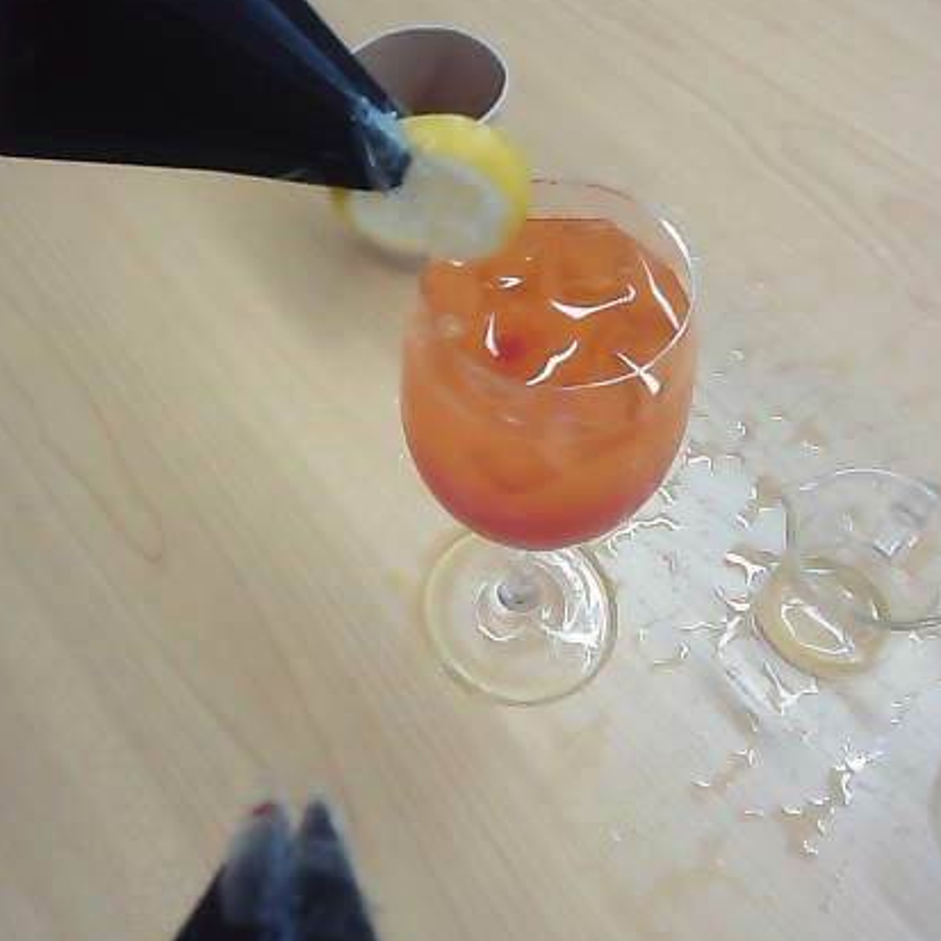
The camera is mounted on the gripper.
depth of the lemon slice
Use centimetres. 22.0 centimeters
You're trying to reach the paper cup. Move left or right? right
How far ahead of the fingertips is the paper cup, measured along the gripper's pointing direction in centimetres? 42.3 centimeters
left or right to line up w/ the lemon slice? right
